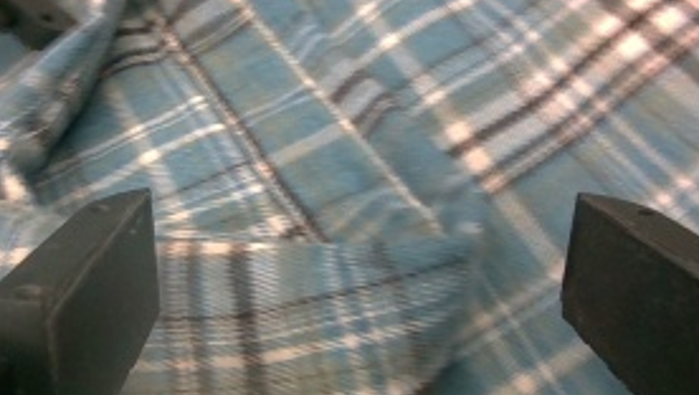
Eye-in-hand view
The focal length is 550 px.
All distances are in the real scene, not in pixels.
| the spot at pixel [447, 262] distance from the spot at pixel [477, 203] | 35 mm |
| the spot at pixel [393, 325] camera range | 112 mm |
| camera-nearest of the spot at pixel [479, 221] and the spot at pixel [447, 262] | The spot at pixel [447, 262] |
